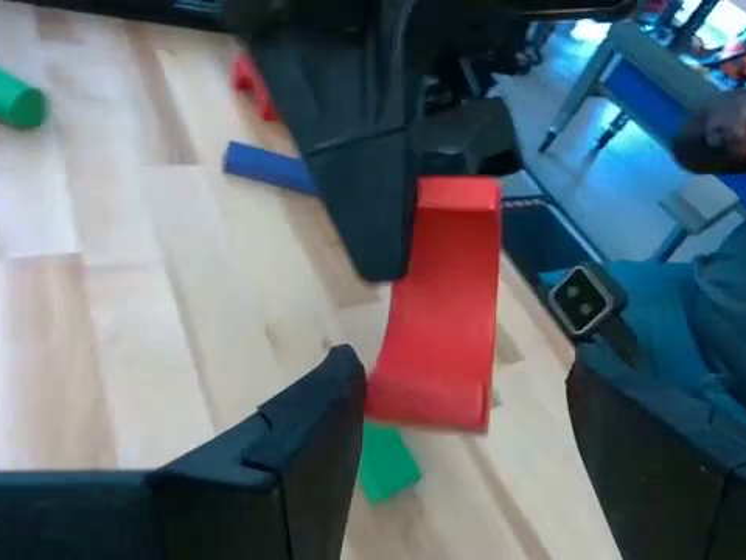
### Which way, left or right in the camera's view, would the green bar block at x=14, y=101 move if kicked on the side turned away from the red arch block at x=432, y=374?
A) right
B) left
A) right

### Would the green bar block at x=14, y=101 need a longer hook than the red arch block at x=432, y=374 to pull it in to the camera?
A) no
B) yes
B) yes

### If this photo were rotated 180 degrees, would the green bar block at x=14, y=101 end up left of centre?
A) yes
B) no
B) no

### Which wording, farther from or closer to, turns 'the red arch block at x=432, y=374 is ___ the lens than the green bar block at x=14, y=101' into a correct statement?
A) closer to
B) farther from
A) closer to

